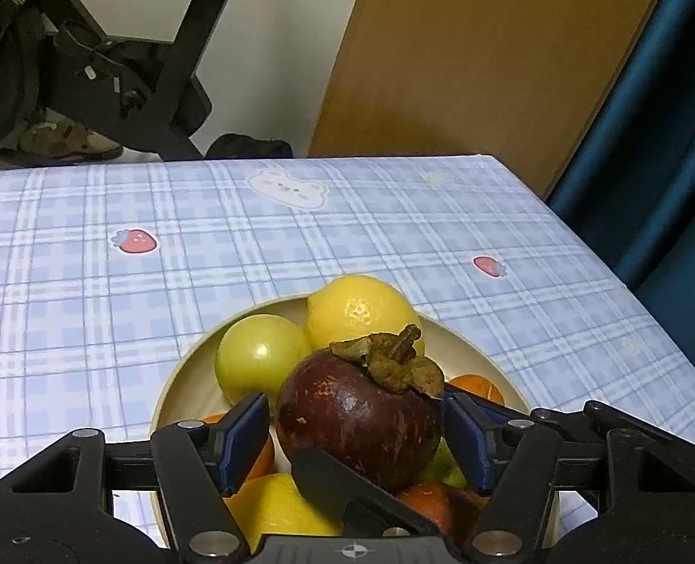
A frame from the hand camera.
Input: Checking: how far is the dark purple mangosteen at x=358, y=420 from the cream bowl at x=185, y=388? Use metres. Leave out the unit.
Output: 0.083
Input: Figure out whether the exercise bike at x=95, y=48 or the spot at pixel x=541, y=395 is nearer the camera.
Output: spot at pixel x=541, y=395
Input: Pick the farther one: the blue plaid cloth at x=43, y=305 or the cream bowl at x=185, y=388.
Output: blue plaid cloth
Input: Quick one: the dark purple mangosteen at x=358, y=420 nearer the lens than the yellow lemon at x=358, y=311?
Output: Yes
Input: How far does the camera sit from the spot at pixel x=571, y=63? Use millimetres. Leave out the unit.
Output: 482
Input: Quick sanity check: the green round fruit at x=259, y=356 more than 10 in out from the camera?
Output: No
